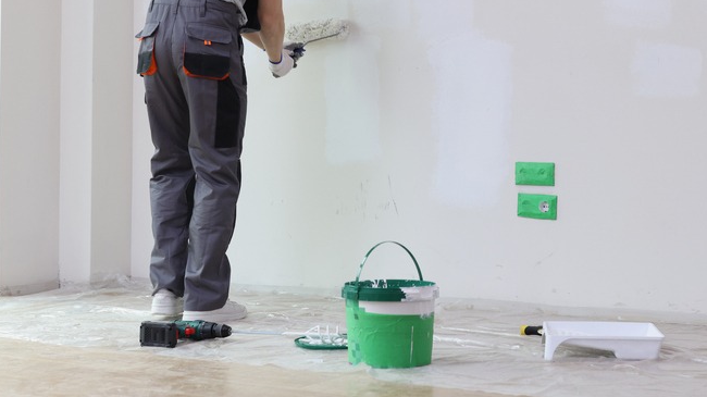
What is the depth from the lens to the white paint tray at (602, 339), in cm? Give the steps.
Edges: (543, 339), (663, 339)
Actual size parallel to the image plane ~ 29.4 cm
Size in pixels = 663 - 543 = 120 px
Focal length ~ 1150 px
Depth = focal length * actual size / size in pixels = 1150 * 29.4 / 120 = 281.8 cm
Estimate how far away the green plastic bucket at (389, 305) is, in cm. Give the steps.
Edges: (392, 241), (392, 368)
Actual size parallel to the image plane ~ 29.7 cm
Size in pixels = 368 - 241 = 127 px
Depth = focal length * actual size / size in pixels = 1150 * 29.7 / 127 = 268.9 cm
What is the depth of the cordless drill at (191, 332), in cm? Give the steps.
Edges: (139, 335), (232, 332)
Actual size parallel to the image plane ~ 24.7 cm
Size in pixels = sqrt((232 - 139)**2 + (335 - 332)**2) = 93 px
Depth = focal length * actual size / size in pixels = 1150 * 24.7 / 93 = 305.4 cm
